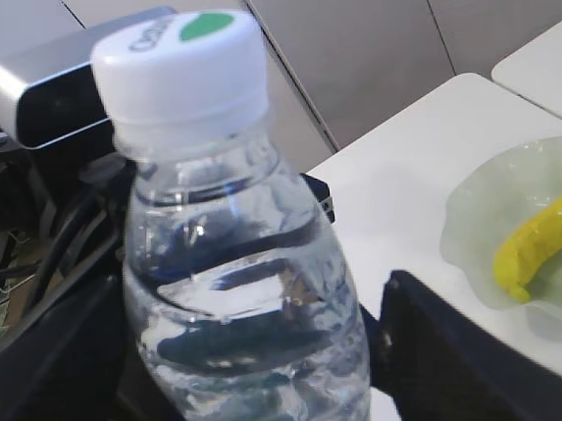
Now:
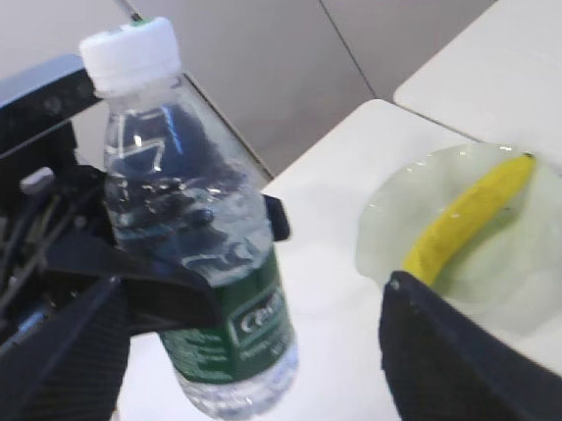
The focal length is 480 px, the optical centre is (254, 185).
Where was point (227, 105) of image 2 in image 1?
[296, 67]
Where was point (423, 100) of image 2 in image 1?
[525, 80]
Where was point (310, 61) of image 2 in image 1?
[389, 27]
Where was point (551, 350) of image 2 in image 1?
out of view
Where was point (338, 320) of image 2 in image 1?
hidden
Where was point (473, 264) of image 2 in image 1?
out of view
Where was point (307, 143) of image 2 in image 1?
[373, 115]
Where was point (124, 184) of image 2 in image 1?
moved
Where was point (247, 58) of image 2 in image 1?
[323, 18]
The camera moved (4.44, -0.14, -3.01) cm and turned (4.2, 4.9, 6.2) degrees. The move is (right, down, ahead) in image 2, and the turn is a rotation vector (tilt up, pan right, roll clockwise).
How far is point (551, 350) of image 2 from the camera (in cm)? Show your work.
Same point in image 1: out of view, so can't triangulate
Estimated depth ≈ 43.0 cm
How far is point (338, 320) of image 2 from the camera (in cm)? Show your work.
Same point in image 1: hidden, so can't triangulate
Estimated depth ≈ 58.0 cm
